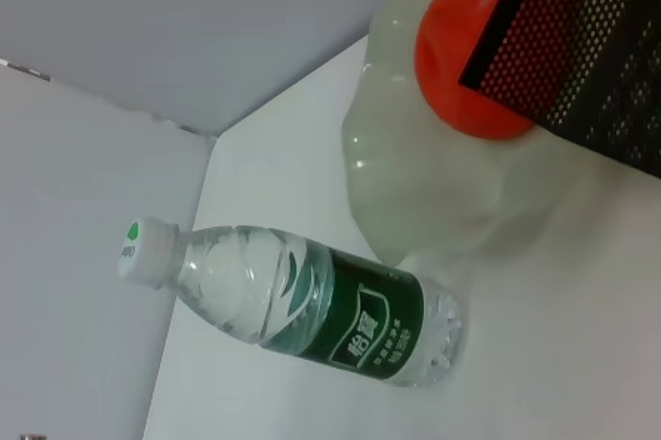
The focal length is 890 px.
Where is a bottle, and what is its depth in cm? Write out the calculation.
Position in the image: (286, 294)
Opposite edges: (125, 243), (460, 348)
Span in pixels = sqrt((460 - 125)^2 + (348 - 243)^2) = 351 px
Actual span: about 17.9 cm
Distance from the camera = focal length * actual span / span in pixels = 890 * 17.9 / 351 = 45.4 cm
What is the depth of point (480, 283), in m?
0.463
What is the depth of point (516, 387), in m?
0.415
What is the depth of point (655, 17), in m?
0.256
